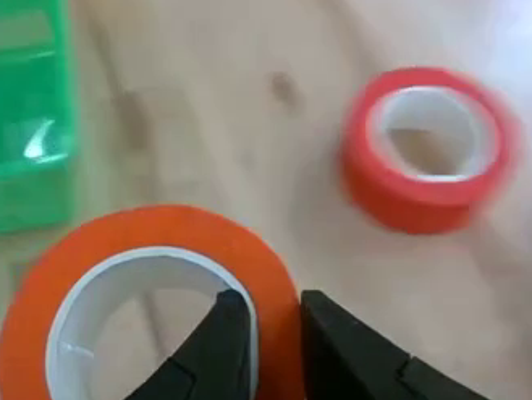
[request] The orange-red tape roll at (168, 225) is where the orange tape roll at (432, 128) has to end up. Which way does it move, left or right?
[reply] left
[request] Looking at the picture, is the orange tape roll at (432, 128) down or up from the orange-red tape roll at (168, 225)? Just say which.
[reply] up
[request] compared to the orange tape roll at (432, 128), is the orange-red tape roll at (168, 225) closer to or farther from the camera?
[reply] closer
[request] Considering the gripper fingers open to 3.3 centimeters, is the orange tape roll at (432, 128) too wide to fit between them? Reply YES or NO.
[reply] YES
